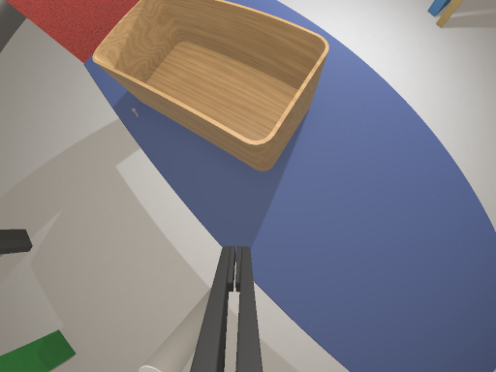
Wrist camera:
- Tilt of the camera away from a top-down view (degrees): 9
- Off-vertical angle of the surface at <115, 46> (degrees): 0
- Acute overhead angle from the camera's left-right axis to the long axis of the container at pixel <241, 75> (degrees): 33
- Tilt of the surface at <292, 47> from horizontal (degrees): 90
